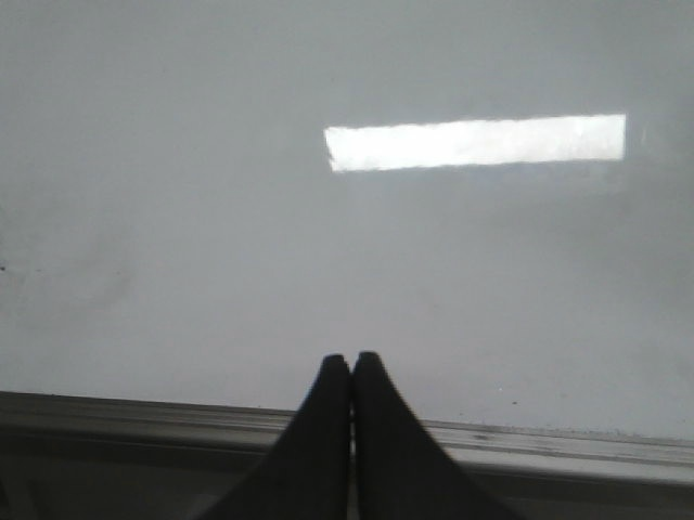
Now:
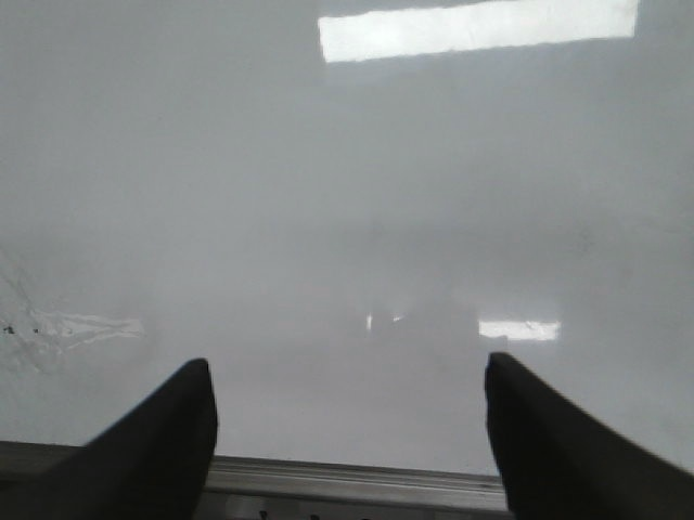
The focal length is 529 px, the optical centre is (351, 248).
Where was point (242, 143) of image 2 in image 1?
[240, 94]
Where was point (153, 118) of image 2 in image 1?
[157, 71]
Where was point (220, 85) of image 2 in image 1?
[225, 44]
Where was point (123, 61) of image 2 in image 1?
[137, 24]
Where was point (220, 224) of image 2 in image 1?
[209, 167]
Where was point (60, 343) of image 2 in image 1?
[25, 282]
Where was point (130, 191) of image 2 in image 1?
[124, 135]
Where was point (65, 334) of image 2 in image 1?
[33, 272]
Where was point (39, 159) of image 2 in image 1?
[41, 107]
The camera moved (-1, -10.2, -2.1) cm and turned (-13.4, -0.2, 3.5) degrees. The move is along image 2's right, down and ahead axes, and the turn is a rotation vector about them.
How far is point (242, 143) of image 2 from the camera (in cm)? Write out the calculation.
In image 1: (240, 94)
Lens distortion: small
Without the rotation = (240, 94) rotated by (13.4, 0.2, -3.5) degrees = (216, -44)
Shift in y = -44 - 143 = -187 px
Pixels from centre = -44 - 248 = -292 px
Depth = (focal length * move down - pixels from centre * move ahead) / shift = (529 * (-10.2) - (-292) * (-2.1)) / (-187) = (-5395.8 - 613.2) / (-187) = -6009 / (-187) = 32.1 cm
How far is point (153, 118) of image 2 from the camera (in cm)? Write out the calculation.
In image 1: (157, 71)
Lens distortion: small
Without the rotation = (157, 71) rotated by (13.4, 0.2, -3.5) degrees = (122, -66)
Shift in y = -66 - 118 = -184 px
Pixels from centre = -66 - 248 = -314 px
Depth = (focal length * move down - pixels from centre * move ahead) / shift = (529 * (-10.2) - (-314) * (-2.1)) / (-184) = (-5395.8 - 659.4) / (-184) = -6055.2 / (-184) = 32.9 cm
